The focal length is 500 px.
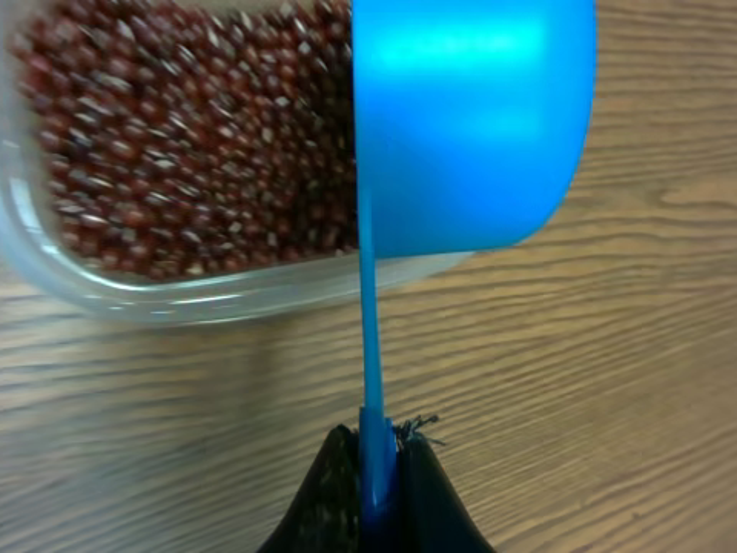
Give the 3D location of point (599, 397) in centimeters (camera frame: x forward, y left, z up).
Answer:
(27.8, -13.2, -6.9)

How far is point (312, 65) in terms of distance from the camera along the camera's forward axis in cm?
18.5

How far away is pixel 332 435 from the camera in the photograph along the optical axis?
90mm

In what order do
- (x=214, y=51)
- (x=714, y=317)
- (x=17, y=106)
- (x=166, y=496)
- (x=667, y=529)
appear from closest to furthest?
(x=17, y=106) < (x=214, y=51) < (x=166, y=496) < (x=667, y=529) < (x=714, y=317)

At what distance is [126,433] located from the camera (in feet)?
0.636

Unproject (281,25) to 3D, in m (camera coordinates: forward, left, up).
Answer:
(0.180, 0.031, 0.090)

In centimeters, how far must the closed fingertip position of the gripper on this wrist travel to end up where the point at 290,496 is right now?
13.9

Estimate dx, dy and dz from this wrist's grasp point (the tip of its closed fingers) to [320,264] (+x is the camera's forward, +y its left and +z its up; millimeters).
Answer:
(61, 19, 38)

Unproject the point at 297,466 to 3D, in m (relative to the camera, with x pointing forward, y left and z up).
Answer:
(0.216, 0.030, -0.082)

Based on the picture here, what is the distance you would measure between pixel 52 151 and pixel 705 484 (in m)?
0.386

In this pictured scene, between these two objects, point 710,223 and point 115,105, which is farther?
point 710,223

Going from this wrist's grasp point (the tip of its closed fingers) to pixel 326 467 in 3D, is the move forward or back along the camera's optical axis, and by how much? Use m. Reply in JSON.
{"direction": "back", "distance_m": 0.018}

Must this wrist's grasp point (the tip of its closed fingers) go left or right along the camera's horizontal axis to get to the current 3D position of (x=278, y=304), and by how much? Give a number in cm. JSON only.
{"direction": "left", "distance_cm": 3.1}

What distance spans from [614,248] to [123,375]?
26.0cm

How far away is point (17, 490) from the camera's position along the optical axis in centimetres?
18.1

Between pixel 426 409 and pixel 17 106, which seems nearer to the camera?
pixel 17 106

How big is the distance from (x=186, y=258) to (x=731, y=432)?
355 millimetres

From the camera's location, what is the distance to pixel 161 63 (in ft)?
0.534

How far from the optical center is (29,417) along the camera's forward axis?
18.3cm

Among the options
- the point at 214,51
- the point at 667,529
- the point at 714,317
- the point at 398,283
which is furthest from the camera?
the point at 714,317

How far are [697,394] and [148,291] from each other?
12.86 inches

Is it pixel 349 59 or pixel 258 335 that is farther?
pixel 258 335

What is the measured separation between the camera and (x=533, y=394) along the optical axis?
0.261 m

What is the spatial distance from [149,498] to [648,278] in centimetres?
28.6

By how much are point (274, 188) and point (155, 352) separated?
0.264 feet

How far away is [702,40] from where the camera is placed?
0.318 m

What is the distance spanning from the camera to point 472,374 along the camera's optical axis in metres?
0.248
